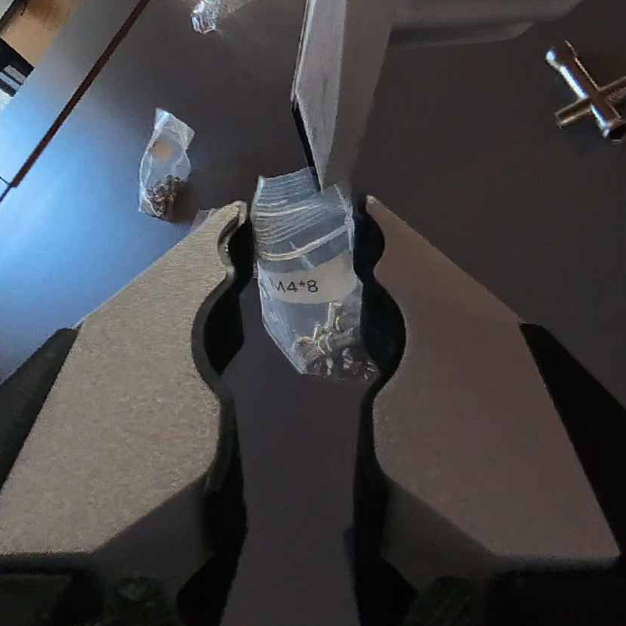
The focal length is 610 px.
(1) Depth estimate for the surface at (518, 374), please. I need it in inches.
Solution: approx. 3.4 inches
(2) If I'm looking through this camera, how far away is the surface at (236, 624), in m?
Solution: approx. 0.201 metres
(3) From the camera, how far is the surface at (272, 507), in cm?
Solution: approx. 21.1 centimetres
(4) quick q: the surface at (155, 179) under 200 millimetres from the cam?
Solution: no
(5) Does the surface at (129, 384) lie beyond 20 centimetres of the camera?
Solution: no
